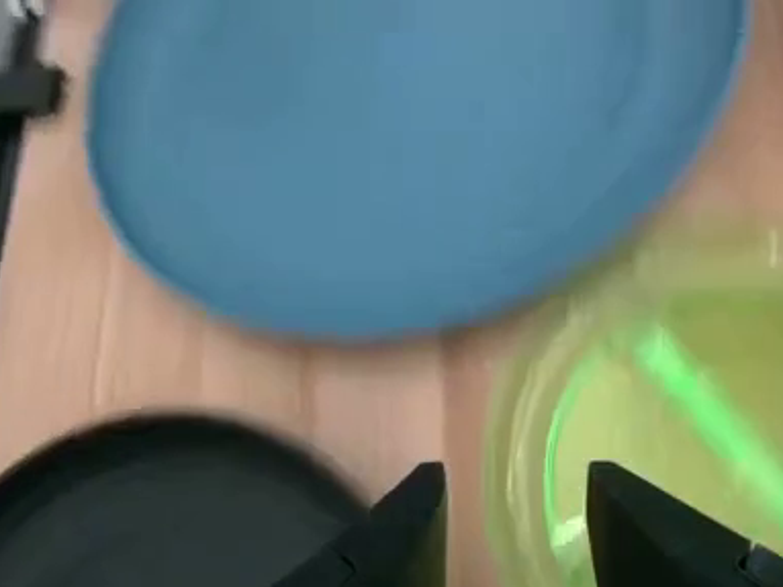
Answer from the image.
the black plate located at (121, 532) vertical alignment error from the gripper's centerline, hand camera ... 71 mm down
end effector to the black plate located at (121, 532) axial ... 90 mm
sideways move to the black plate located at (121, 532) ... 125 mm to the left
